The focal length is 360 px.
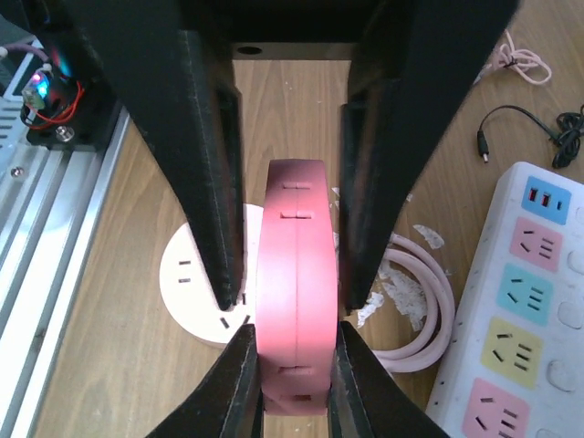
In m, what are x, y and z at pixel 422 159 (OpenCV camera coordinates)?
(0.027, -0.013, 0.073)

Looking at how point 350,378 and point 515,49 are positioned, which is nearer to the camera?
point 350,378

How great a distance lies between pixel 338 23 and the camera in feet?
0.32

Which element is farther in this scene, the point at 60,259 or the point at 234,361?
the point at 60,259

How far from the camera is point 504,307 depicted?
236 millimetres

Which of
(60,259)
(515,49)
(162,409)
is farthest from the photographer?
(515,49)

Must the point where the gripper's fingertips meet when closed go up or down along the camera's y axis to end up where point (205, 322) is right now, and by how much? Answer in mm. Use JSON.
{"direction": "down", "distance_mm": 33}

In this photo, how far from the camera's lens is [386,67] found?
0.07 m

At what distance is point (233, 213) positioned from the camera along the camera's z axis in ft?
0.29

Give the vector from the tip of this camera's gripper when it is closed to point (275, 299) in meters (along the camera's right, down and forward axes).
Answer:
(-0.004, -0.016, -0.021)

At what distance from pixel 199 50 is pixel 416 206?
26.9 centimetres

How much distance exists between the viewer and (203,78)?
0.07 metres

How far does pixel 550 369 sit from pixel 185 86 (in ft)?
0.86

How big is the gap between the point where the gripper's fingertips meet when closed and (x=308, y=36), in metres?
0.09

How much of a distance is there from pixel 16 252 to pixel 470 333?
33.7cm

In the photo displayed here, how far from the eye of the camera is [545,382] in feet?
0.71

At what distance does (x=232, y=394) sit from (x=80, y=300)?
0.817 feet

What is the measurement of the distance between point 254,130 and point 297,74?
0.09 meters

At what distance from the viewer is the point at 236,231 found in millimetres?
93

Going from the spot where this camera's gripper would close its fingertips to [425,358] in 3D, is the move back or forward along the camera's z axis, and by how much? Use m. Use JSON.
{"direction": "forward", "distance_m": 0.137}

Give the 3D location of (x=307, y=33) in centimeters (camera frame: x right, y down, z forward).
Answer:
(0.4, -5.2, 9.9)

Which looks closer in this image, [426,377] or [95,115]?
[426,377]

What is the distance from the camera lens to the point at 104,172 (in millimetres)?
312

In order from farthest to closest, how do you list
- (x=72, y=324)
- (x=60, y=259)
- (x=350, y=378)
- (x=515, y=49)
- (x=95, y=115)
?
1. (x=515, y=49)
2. (x=95, y=115)
3. (x=60, y=259)
4. (x=72, y=324)
5. (x=350, y=378)

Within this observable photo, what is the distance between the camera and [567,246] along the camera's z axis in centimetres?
25.7

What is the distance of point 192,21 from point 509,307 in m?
0.26

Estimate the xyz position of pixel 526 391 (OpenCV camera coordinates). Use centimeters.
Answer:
(14.1, 10.3, 21.3)
